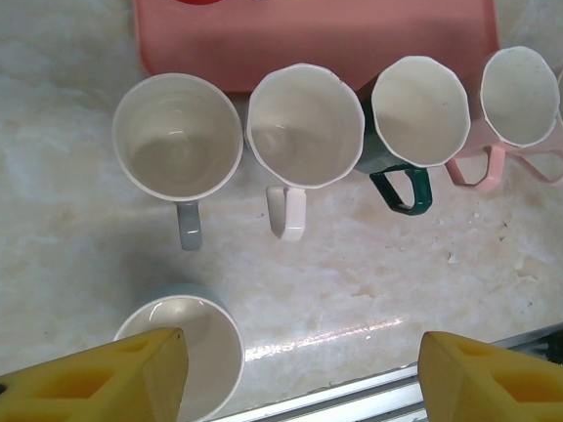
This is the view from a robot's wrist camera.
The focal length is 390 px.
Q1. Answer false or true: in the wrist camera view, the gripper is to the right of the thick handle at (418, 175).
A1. false

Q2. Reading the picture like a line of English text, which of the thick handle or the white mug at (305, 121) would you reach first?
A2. the white mug

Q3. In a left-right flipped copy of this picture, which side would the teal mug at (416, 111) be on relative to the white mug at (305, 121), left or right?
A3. left

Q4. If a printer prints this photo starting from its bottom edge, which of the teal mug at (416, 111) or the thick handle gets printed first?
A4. the thick handle

